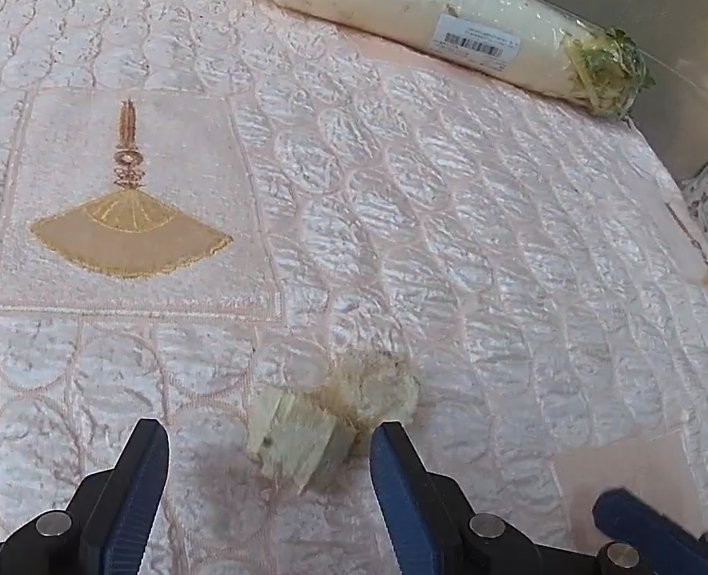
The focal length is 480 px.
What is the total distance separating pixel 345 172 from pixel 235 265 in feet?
0.254

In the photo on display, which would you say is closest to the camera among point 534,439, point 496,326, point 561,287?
point 534,439

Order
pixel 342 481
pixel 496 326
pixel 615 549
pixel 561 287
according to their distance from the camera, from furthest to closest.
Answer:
pixel 561 287 → pixel 496 326 → pixel 342 481 → pixel 615 549

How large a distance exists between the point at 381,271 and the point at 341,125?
3.53 inches

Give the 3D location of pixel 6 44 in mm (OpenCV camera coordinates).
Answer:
(-198, -154, 208)

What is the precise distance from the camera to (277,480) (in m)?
0.134

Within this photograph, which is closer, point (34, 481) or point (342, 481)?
point (34, 481)

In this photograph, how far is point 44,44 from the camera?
216 millimetres

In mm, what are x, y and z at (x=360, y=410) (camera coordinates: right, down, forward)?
(2, 35, 137)

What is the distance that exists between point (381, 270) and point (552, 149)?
0.189m

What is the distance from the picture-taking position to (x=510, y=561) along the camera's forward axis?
6.8 centimetres

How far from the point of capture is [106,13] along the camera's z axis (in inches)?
9.72

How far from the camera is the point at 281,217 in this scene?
0.629ft

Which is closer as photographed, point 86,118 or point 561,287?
point 86,118

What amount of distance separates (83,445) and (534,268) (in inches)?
8.07

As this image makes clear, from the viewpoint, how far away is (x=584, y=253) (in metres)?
0.248

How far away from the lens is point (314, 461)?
127 millimetres

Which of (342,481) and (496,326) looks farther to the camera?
(496,326)

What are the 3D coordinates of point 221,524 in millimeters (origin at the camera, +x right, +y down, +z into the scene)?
(-36, 67, 122)

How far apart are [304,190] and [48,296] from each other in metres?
0.114

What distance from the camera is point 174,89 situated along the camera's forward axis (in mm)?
220

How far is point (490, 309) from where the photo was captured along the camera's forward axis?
0.666 feet

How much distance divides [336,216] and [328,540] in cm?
12.6
